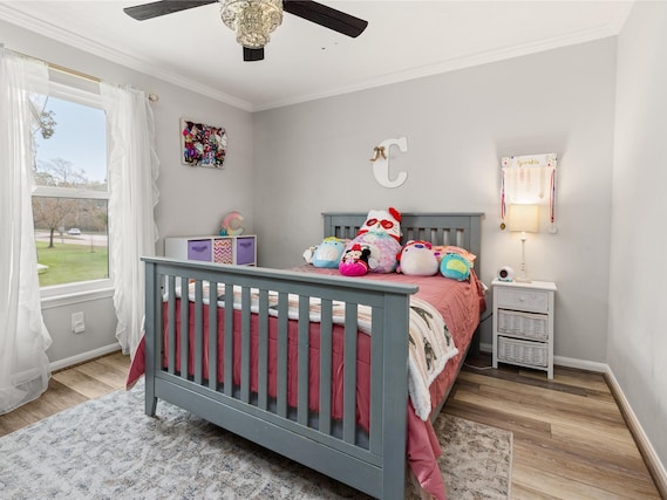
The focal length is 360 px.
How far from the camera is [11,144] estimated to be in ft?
6.94

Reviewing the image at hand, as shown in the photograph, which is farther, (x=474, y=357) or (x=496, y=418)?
(x=474, y=357)

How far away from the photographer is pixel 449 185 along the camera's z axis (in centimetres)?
319

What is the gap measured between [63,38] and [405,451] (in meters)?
3.28

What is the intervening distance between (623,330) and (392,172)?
6.80ft

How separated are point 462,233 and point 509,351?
39.2 inches

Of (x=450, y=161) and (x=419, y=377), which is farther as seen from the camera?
(x=450, y=161)

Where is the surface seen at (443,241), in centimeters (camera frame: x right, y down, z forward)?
(95, -7, 318)

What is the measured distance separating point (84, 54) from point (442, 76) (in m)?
2.84

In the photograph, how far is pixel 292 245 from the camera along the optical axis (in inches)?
162

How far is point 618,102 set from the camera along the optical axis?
254 cm

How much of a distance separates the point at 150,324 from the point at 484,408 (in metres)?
1.98

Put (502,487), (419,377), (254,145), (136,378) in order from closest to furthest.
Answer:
1. (419,377)
2. (502,487)
3. (136,378)
4. (254,145)

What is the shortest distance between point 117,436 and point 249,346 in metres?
0.92

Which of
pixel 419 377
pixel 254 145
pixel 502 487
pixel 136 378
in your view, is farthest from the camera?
pixel 254 145

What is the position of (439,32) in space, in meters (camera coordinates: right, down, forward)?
(0.75, -1.55, 2.62)

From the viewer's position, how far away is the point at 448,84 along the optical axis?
316 cm

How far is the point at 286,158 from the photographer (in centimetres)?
407

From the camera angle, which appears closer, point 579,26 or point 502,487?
point 502,487

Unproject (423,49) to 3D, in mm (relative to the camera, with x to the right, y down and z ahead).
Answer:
(705, -1574, 2885)

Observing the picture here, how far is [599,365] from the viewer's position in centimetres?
273

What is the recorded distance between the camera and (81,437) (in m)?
1.79

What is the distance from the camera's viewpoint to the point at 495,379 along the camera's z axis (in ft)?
8.52
